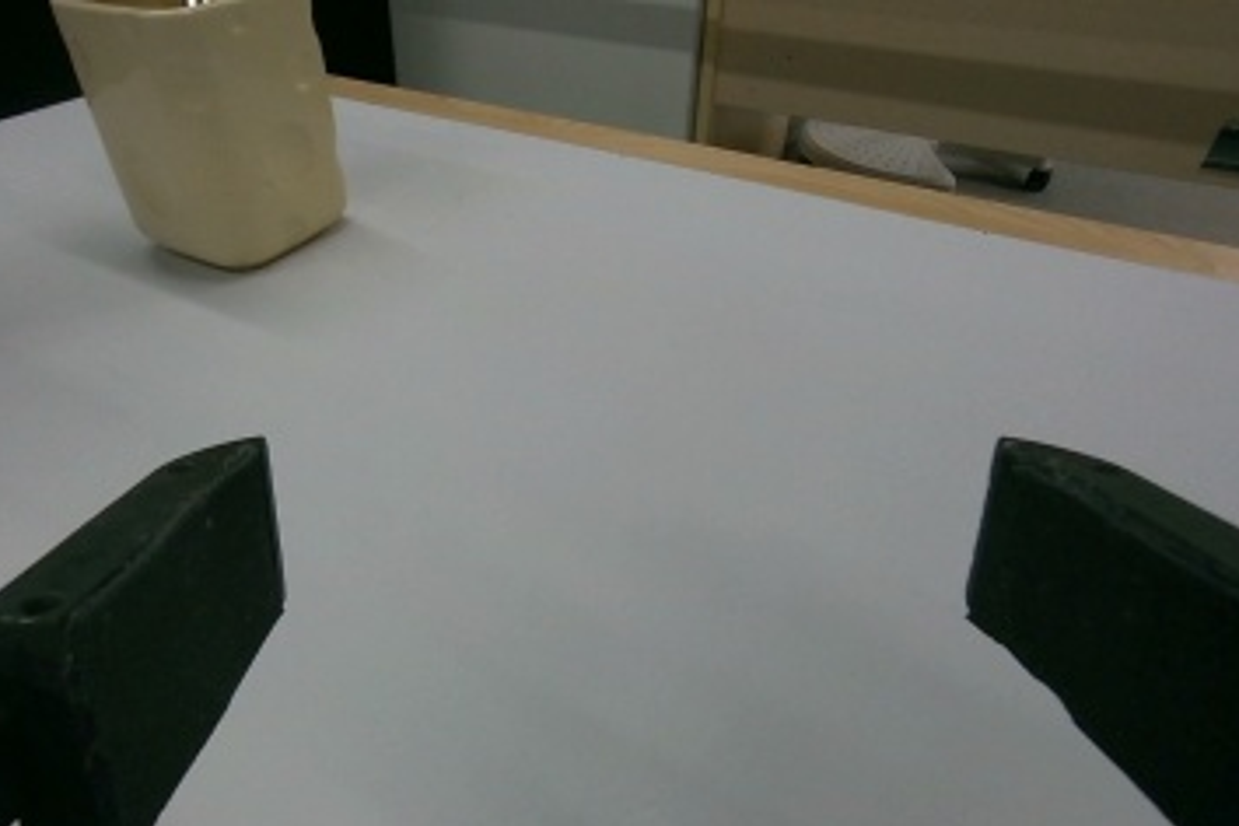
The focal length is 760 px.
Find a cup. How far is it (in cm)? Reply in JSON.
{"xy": [204, 78], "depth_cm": 29.1}
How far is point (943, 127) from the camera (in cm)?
129.5
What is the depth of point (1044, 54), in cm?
115.9
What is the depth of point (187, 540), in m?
0.073
